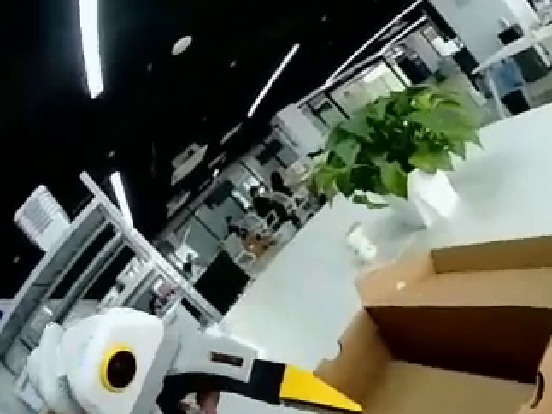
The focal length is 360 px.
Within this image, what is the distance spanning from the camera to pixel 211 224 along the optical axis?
21.388ft

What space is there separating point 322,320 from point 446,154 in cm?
44.5

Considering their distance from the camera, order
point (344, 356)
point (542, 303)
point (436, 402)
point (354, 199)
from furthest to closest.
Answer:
point (354, 199) > point (344, 356) > point (436, 402) > point (542, 303)

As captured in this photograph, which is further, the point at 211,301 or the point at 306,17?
the point at 306,17

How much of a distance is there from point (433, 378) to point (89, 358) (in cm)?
36.9

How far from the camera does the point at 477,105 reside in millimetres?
4453

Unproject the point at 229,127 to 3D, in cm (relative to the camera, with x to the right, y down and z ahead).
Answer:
(-87.1, -145.4, 644.1)

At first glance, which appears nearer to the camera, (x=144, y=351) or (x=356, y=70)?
(x=144, y=351)

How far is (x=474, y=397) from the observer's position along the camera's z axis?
0.950 feet

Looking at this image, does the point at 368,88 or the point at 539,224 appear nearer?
the point at 539,224

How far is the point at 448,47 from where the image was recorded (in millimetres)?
5018

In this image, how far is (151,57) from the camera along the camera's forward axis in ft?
10.644

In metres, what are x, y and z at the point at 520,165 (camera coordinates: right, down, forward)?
(0.508, -0.121, 0.650)

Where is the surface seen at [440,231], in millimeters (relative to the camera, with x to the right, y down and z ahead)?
(331, 42, 682)

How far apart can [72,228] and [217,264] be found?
126.3cm

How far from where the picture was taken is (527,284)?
317mm

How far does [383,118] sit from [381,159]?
8.3 centimetres

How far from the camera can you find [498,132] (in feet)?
3.086

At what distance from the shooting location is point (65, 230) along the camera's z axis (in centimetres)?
210.4

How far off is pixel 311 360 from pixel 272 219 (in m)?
5.565

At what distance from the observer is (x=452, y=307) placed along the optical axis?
1.031 ft

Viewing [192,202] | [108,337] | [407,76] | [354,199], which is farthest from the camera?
[192,202]

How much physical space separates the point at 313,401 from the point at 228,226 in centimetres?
639.1
